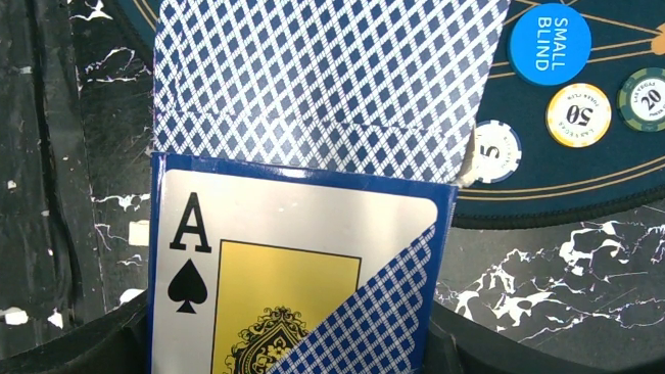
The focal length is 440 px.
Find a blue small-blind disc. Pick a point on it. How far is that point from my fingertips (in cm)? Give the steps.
Where the fingertips would meet: at (282, 282), depth ≈ 14.9 cm
Blue small-blind disc: at (550, 39), depth ≈ 27.4 cm
Forward = object depth − fingertip depth = 27.4 − 14.9 = 12.5 cm
Right of the fingertips ≈ 16.6 cm
Down from the fingertips ≈ -13.5 cm
Total distance = √(forward² + right² + down²) = √(12.5² + 16.6² + (-13.5)²) = 24.8 cm
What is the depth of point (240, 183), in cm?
9.4
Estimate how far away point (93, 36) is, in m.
0.289
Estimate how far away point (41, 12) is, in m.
0.293
